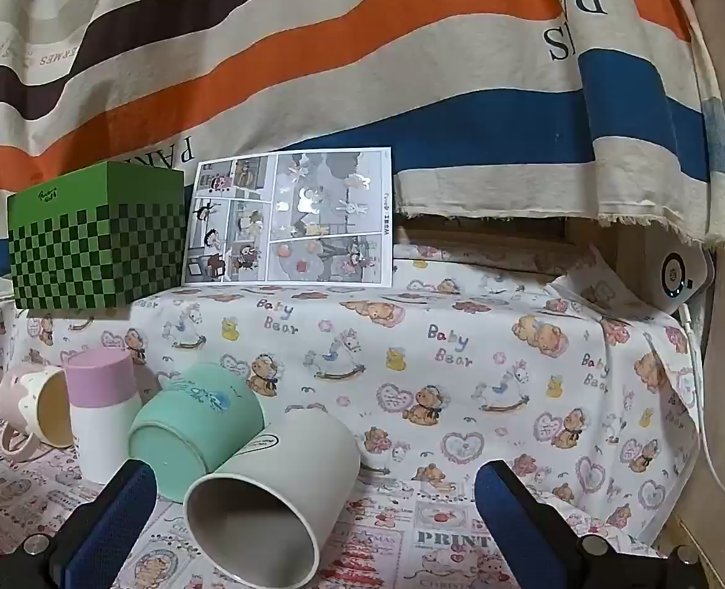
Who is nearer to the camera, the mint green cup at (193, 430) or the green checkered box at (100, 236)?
The mint green cup.
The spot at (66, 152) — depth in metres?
0.344 metres.
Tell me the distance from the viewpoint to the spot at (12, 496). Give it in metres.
0.188 metres.
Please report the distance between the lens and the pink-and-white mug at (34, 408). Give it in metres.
0.251 metres.
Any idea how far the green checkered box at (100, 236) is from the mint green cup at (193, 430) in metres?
0.193 metres.
